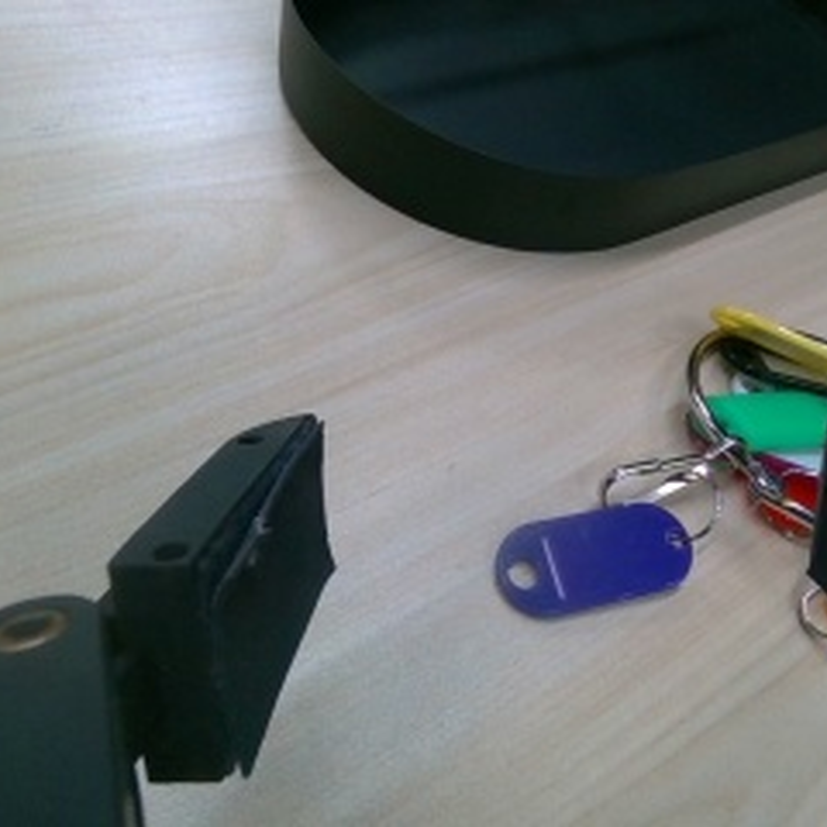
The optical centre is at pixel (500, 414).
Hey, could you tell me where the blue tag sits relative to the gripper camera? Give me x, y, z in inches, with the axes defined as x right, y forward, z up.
0.7, 6.5, -1.3
